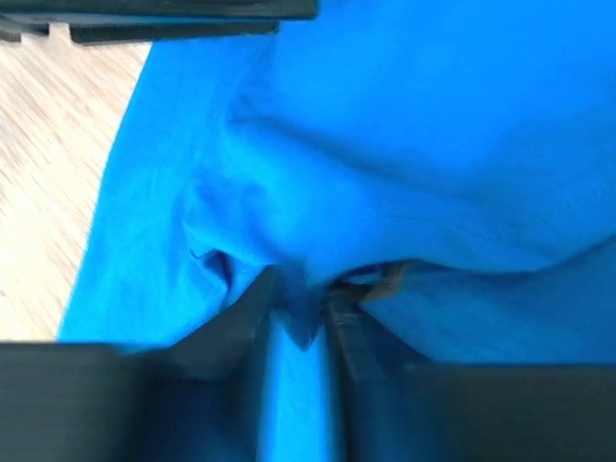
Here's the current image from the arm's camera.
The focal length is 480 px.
The surface at (294, 29) nearer to the lens than the surface at (540, 67)?
1) Yes 2) No
2) No
The surface at (328, 123) nearer to the lens than the surface at (517, 280)?
1) No 2) Yes
1) No
How far into the scene is the surface at (594, 358), counting from the camera?
1) 75 millimetres 2) 139 millimetres
2) 139 millimetres
How far off is the surface at (350, 188) from whoever took this picture?
1) 159 millimetres 2) 317 millimetres 3) 80 millimetres
1) 159 millimetres
Say how far the surface at (517, 280) is from the surface at (540, 67).
1) 64 millimetres 2) 31 millimetres
1) 64 millimetres
Depth estimate for the surface at (483, 300), please.
1) 279 millimetres 2) 151 millimetres 3) 516 millimetres 4) 82 millimetres
2) 151 millimetres
